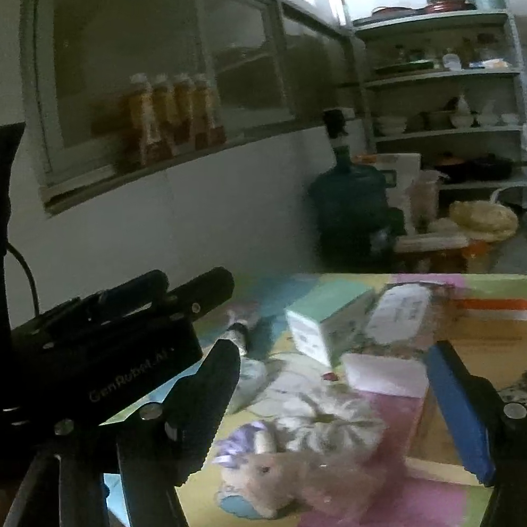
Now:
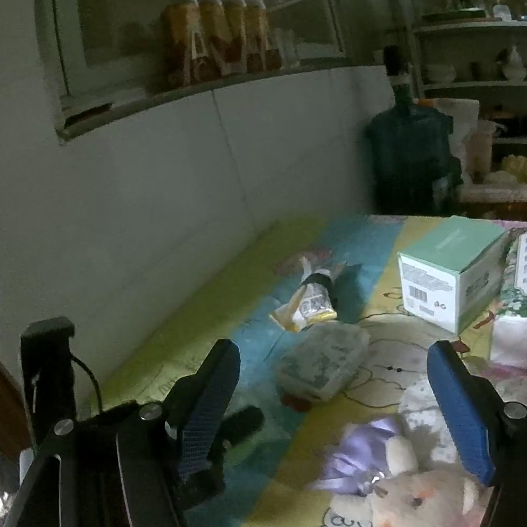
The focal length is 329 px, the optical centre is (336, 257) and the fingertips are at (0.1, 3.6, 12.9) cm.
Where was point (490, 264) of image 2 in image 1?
[354, 314]
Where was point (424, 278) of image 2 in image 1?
[302, 326]
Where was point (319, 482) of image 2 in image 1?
[215, 458]
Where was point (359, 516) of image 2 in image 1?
[239, 484]
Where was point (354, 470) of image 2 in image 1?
[235, 451]
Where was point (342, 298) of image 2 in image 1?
[256, 341]
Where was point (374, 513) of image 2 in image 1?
[242, 479]
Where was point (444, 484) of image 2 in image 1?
[286, 460]
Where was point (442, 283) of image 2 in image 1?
[312, 329]
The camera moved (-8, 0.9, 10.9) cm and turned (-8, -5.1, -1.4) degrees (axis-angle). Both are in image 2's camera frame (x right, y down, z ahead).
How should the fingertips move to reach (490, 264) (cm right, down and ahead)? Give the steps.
Match in image 1: (354, 314)
Lens distortion: too large to triangulate
Depth ≈ 26.1 cm
Right of the camera ≈ 13.2 cm
Down from the camera ≈ 0.6 cm
Offset = (right, down, depth) - fingertips = (13.2, 0.6, 26.1) - (0.1, 3.6, 12.9) = (13.1, -3.0, 13.2) cm
If I closed now, would that point be between the fingertips? no
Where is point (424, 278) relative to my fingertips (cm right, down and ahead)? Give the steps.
Match in image 1: (302, 326)
Lens distortion: small
Corrected for the turn = (302, 326) rotated by (8, 5.1, 1.4) degrees = (331, 278)
Parallax in x = 331 - 424 = -93 px
Pixels from centre = 331 - 336 = -5 px
Depth = (focal length × move right - pixels from centre × move ahead) / parallax = (329 × (-8) - (-5) × 10.9) / (-93) = (-2632 - (-54.5)) / (-93) = -2577.5 / (-93) = 27.7 cm
Right of the camera ≈ 7.6 cm
Down from the camera ≈ 1.9 cm
Offset = (right, down, depth) - fingertips = (7.6, 1.9, 27.7) - (0.1, 3.6, 12.9) = (7.5, -1.7, 14.8) cm
If I closed now, would that point be between the fingertips? no
